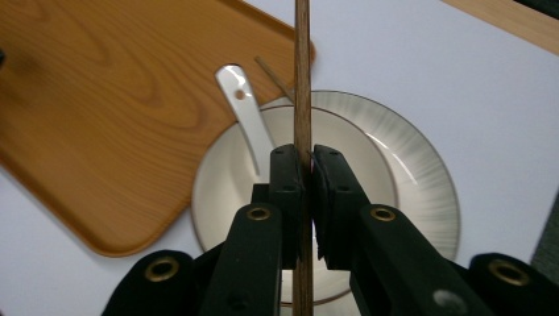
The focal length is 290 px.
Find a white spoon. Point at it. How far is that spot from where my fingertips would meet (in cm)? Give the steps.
Where the fingertips would meet: pixel (301, 174), depth ≈ 11.2 cm
White spoon: pixel (247, 119), depth ≈ 17.3 cm
Forward = object depth - fingertip depth = 17.3 - 11.2 = 6.1 cm
Right of the fingertips ≈ -2.8 cm
Down from the fingertips ≈ -3.0 cm
Distance = √(forward² + right² + down²) = √(6.1² + (-2.8)² + (-3.0)²) = 7.4 cm
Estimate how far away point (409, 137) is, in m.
0.23
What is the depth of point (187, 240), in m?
0.22
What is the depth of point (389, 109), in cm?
23.4
